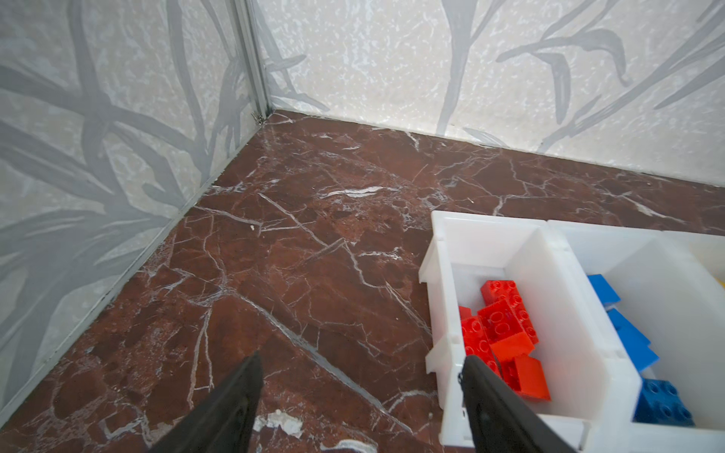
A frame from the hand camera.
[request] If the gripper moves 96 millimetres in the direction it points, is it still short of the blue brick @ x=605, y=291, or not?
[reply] yes
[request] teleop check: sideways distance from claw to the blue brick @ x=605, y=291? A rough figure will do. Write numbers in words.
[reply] right: two hundred eighty-one millimetres
